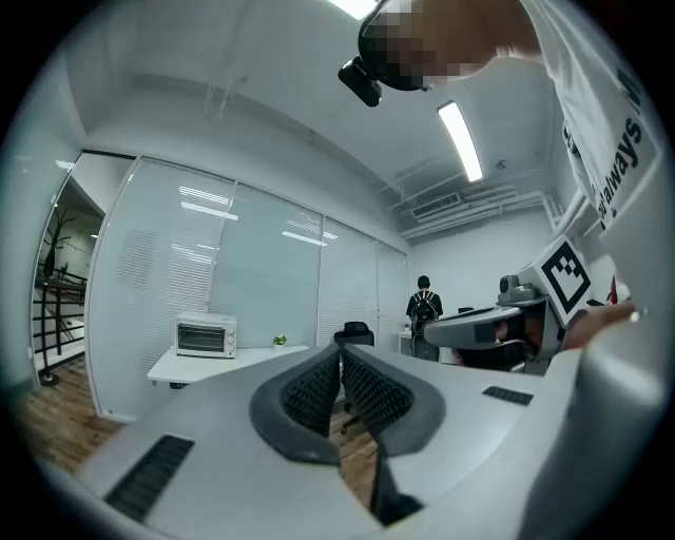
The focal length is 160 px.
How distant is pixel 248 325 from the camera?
123.4cm

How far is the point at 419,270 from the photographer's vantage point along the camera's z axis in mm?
3189

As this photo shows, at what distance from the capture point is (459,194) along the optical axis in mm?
2134

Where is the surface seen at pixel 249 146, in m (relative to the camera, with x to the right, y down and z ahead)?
(-1.021, -1.424, 1.421)

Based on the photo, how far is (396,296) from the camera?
108.35 inches

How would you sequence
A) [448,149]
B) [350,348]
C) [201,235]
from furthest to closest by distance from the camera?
[448,149] → [201,235] → [350,348]

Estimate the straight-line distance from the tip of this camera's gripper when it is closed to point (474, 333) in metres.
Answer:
0.119

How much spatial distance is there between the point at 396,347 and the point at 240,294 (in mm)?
2564

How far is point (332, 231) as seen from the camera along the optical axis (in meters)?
2.031

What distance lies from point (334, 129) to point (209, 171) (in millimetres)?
1596

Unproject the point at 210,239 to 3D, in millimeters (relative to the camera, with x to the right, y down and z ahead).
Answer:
(-1086, -248, 1130)

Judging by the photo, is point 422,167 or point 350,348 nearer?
point 350,348

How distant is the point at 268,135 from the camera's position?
158.5cm

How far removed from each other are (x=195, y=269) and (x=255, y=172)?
116.7 centimetres

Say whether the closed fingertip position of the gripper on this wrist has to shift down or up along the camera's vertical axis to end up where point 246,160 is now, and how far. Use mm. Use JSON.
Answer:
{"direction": "up", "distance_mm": 1235}

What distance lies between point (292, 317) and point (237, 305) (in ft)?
1.749

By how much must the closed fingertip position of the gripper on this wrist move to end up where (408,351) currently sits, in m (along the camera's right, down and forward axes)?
(1.244, 1.415, 2.378)

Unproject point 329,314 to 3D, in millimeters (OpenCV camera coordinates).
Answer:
(-96, 531, 1789)

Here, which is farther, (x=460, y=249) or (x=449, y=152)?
(x=460, y=249)

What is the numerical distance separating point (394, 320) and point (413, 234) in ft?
6.060

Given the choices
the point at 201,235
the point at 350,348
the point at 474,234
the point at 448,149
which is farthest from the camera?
the point at 474,234

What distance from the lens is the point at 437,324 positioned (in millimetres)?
148

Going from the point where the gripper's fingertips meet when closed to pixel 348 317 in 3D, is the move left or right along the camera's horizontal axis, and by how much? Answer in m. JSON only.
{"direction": "right", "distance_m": 0.128}

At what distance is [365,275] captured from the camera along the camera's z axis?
7.548 ft

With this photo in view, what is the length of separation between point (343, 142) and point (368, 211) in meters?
1.168

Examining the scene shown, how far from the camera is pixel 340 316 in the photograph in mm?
1881

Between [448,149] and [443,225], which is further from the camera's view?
[443,225]
